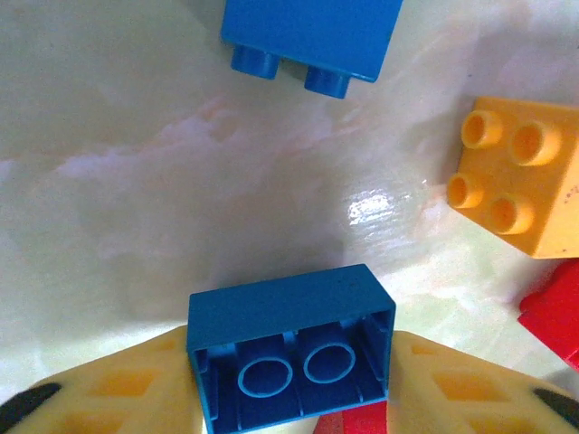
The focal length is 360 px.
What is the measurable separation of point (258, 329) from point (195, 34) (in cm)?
6.5

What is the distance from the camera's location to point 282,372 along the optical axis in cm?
8.8

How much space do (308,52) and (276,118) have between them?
2.1 centimetres

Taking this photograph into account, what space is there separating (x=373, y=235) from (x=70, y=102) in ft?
0.27

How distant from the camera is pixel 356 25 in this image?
6.6 cm

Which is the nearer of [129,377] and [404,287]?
[129,377]

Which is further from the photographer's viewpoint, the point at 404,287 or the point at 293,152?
the point at 404,287

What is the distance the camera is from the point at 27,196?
8.0 cm

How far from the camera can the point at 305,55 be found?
0.07m

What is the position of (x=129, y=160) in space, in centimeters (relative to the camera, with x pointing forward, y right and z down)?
(8.2, -3.7, -1.3)

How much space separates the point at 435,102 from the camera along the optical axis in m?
0.09

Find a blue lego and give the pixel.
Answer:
(289, 339)

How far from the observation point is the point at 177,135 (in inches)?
3.22

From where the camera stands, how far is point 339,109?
8.7 cm

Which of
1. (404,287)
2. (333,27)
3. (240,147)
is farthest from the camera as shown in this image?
(404,287)

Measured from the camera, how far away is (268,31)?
0.06 m

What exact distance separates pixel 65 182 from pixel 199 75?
3.9 centimetres

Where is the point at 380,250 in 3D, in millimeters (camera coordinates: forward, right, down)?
(106, 27, 10)
